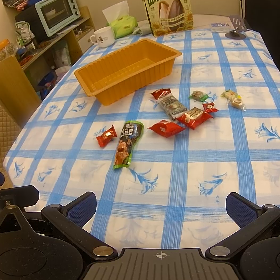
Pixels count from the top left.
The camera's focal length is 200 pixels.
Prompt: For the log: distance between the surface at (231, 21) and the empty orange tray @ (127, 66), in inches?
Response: 17.3 inches

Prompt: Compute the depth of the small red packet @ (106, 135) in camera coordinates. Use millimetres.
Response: 422 millimetres

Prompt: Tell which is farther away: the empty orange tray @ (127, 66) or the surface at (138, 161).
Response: the empty orange tray @ (127, 66)

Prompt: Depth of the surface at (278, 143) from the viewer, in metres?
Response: 0.316 metres

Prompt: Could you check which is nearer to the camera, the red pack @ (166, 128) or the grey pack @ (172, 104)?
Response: the red pack

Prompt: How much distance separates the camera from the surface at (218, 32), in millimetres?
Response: 707 millimetres

